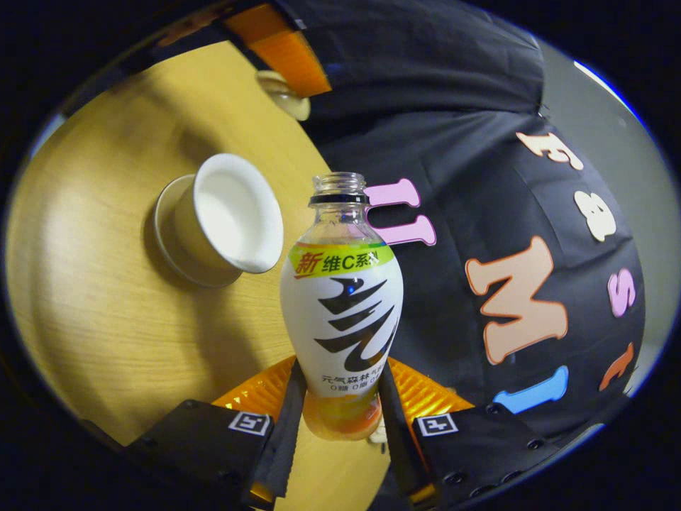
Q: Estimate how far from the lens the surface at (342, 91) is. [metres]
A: 0.716 metres
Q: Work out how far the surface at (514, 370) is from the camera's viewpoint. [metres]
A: 0.439 metres
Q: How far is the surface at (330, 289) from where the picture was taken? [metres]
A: 0.085 metres
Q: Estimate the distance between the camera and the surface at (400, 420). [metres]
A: 0.069 metres
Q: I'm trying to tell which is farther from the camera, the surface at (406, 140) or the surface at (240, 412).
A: The surface at (406, 140)
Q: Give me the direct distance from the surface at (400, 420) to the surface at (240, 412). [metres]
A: 0.066 metres
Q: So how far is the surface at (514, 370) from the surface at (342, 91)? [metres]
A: 1.295 metres
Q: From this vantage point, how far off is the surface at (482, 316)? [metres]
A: 0.561 metres
